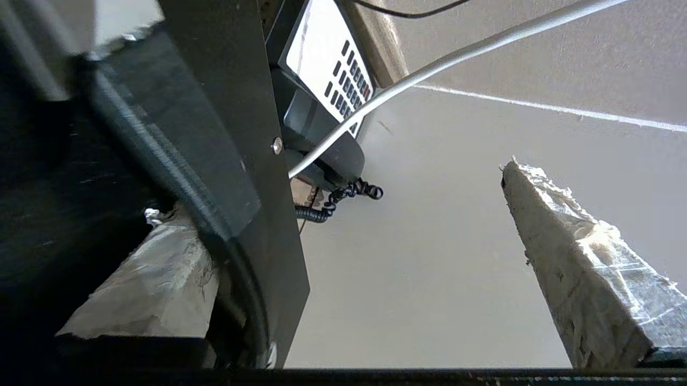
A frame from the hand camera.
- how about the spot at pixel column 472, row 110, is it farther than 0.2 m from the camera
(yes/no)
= Yes
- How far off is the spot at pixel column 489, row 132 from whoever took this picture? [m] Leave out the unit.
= 0.393
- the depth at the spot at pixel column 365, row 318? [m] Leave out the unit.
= 0.401
